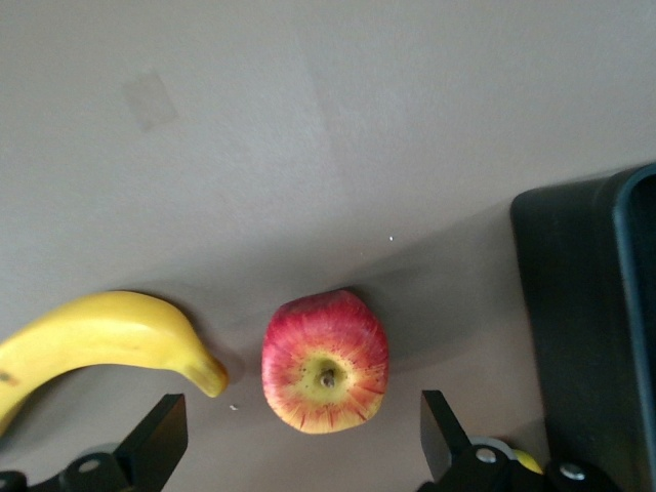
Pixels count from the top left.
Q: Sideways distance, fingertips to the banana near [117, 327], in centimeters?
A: left: 10.2
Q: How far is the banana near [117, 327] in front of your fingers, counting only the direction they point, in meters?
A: 0.045
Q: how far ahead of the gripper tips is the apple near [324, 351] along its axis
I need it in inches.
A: 0.8
